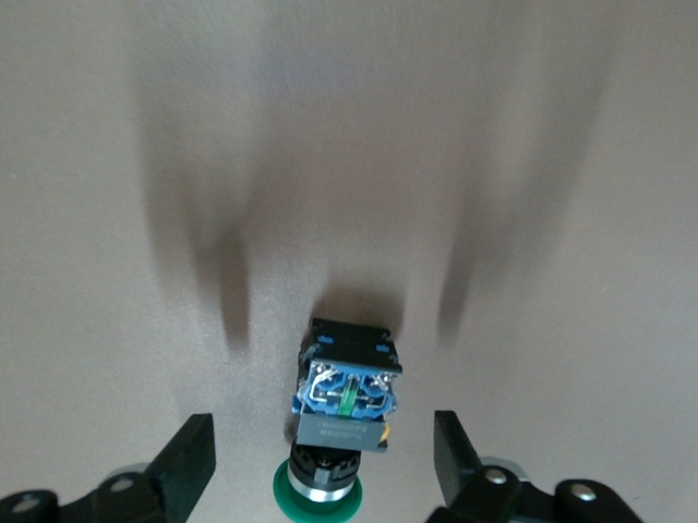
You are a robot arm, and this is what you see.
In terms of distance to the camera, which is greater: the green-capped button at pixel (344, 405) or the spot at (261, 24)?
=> the green-capped button at pixel (344, 405)
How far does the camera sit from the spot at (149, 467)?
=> 11.6 cm
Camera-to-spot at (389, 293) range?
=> 16.5 cm
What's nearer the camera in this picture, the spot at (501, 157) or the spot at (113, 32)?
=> the spot at (113, 32)
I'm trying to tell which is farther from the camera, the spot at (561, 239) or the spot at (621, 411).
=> the spot at (621, 411)
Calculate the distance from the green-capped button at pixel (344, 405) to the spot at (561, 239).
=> 10.3 cm
